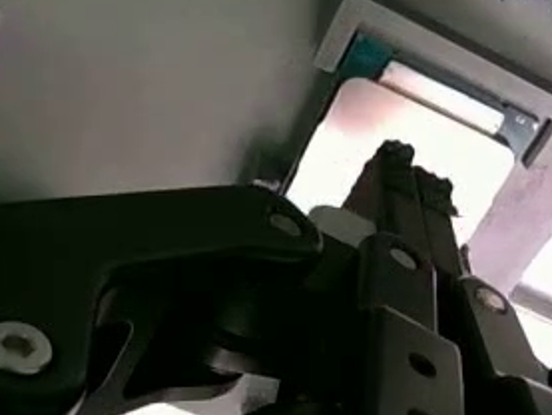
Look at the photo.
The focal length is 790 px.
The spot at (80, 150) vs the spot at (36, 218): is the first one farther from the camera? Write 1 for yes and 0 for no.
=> 1
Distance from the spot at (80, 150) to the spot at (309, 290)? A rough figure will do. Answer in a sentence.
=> The distance from the spot at (309, 290) to the spot at (80, 150) is 0.11 m.
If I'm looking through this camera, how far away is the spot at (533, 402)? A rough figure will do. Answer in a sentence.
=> The spot at (533, 402) has a depth from the camera of 0.09 m.
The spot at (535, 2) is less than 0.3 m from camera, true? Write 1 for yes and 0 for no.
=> 1
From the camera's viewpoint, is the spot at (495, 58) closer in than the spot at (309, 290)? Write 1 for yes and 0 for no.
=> 0
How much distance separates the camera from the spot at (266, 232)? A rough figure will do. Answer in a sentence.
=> The spot at (266, 232) lies at roughly 0.11 m from the camera.
